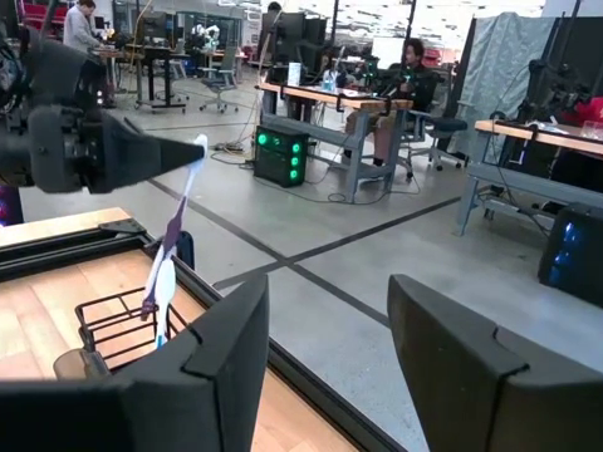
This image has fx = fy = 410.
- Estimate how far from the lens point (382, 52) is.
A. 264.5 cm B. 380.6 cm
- B.
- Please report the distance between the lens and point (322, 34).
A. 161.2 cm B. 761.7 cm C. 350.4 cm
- C.
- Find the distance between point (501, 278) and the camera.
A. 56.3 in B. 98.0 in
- B.
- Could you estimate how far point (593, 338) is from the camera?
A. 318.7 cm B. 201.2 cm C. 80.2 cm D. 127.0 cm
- B.
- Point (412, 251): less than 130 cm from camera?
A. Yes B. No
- B.
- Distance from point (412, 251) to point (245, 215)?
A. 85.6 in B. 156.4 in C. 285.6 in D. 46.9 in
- D.
